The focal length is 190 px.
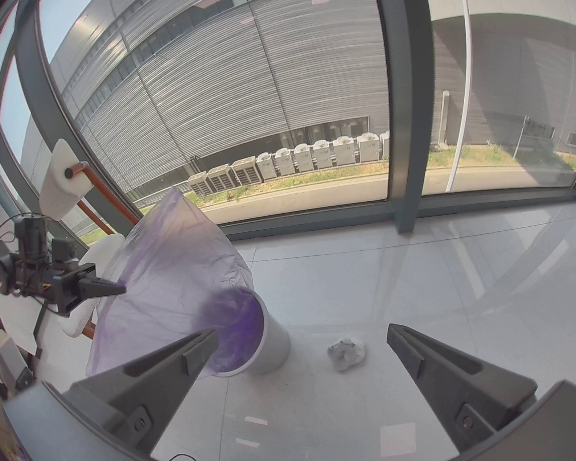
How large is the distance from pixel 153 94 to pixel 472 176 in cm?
136.1

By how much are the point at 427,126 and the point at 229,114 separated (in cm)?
63.0

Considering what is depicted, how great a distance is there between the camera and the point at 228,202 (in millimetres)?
922

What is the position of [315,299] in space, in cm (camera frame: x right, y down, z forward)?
(9.2, 24.1, 62.9)

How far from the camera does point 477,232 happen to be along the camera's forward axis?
0.560 m

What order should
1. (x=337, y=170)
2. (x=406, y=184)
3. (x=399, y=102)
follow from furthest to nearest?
(x=337, y=170) → (x=406, y=184) → (x=399, y=102)

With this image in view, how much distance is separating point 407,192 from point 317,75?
0.476m

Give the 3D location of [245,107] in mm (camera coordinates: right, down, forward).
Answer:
(-152, -421, 579)

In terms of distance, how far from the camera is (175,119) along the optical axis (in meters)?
0.616

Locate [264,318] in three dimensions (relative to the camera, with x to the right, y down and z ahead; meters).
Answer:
(-0.054, 0.195, 0.396)

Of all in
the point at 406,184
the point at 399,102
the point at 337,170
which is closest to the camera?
the point at 399,102

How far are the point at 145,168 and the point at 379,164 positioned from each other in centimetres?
107.6

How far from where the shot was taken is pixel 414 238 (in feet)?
2.153

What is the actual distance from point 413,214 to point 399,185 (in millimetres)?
125

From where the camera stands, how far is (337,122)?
0.586 meters

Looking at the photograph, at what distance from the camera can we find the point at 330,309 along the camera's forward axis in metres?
0.587

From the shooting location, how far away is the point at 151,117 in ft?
1.988

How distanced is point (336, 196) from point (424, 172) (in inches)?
15.52

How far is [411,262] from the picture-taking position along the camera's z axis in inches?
23.46

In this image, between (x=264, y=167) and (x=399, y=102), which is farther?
(x=264, y=167)

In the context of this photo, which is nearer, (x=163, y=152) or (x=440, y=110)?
(x=440, y=110)

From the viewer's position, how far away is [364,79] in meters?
0.463

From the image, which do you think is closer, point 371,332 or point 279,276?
point 371,332
